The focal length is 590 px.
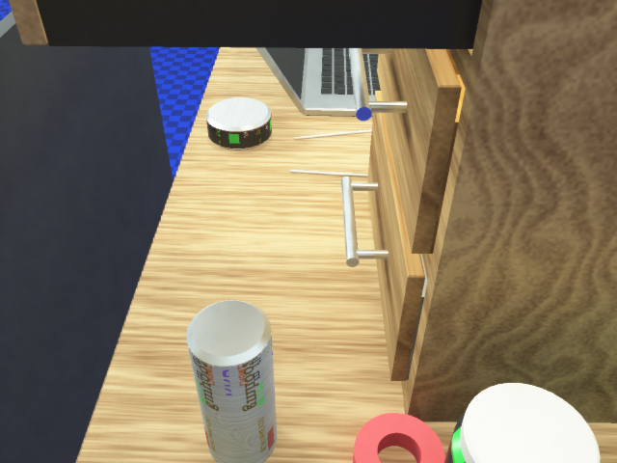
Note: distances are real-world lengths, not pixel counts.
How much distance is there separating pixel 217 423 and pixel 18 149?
473mm

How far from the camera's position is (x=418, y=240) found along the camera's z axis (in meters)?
0.38

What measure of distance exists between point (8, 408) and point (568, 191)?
2.158 feet

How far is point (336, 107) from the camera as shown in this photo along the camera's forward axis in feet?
2.72

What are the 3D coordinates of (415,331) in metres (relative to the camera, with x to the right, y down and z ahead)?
(0.080, 0.074, 0.438)

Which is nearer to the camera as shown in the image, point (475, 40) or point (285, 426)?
point (475, 40)

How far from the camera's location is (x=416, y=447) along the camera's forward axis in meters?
0.44

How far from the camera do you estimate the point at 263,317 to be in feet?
1.23

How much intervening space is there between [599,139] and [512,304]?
4.89 inches

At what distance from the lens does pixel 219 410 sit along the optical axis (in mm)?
383

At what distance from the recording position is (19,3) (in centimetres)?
28.0

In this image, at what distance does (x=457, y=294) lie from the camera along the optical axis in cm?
37.3

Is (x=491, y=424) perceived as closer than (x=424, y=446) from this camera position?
Yes

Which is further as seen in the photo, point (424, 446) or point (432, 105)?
point (424, 446)

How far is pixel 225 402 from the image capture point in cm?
37.6

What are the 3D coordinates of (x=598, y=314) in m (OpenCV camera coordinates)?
(0.189, 0.054, 0.385)

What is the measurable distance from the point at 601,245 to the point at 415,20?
173 millimetres
